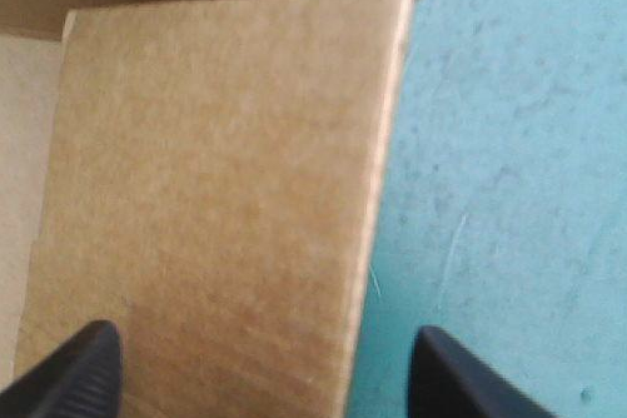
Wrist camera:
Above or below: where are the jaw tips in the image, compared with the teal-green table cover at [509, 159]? Below
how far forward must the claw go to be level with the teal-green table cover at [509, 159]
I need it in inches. 3.8 inches
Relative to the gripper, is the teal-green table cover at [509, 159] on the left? No
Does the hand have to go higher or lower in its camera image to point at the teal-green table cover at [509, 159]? Up
